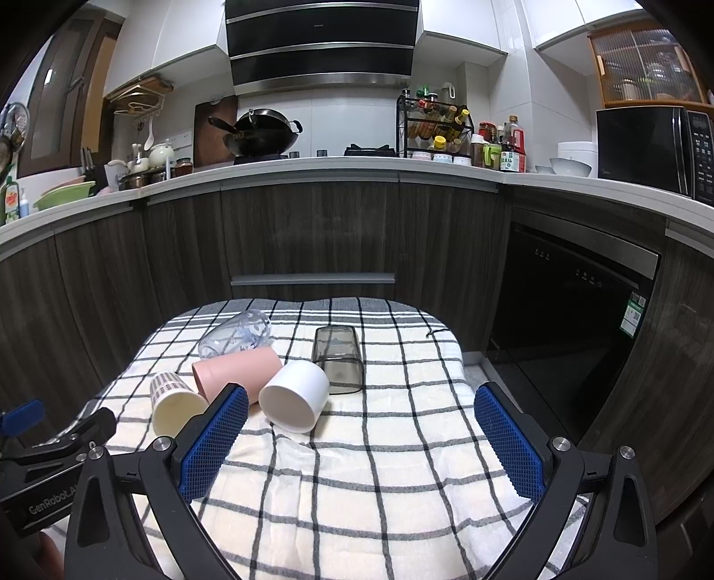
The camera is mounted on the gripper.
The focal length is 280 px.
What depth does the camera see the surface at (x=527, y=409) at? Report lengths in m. ~0.74 m
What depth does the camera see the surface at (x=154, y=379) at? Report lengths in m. ~0.26 m
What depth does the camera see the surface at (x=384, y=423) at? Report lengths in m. ~0.30 m
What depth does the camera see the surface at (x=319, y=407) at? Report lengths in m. ~0.28 m
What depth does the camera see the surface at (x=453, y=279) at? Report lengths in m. ~0.96 m
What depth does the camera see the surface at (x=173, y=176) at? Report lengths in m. ~1.08 m
